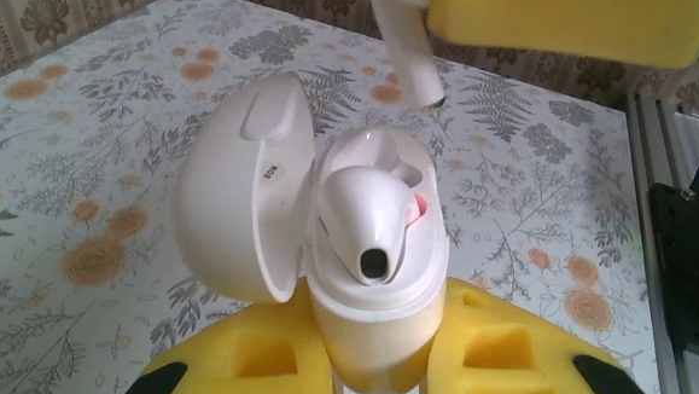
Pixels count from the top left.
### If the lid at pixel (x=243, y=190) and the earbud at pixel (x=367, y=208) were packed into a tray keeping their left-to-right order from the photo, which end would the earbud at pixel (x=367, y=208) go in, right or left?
right

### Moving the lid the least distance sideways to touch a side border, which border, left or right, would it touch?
left

